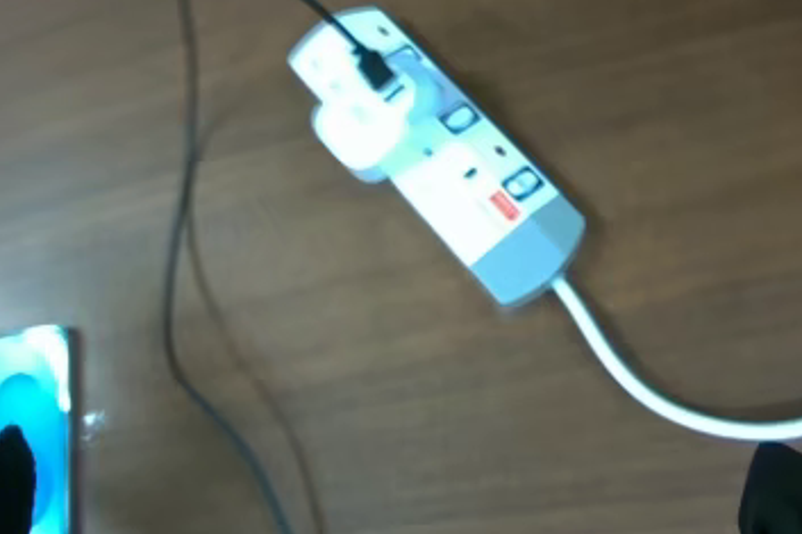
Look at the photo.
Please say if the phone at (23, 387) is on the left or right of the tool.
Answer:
Left.
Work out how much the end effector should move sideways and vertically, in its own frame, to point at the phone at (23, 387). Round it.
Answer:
Left: 23 cm / down: 22 cm.
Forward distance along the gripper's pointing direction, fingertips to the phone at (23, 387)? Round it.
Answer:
30 cm.
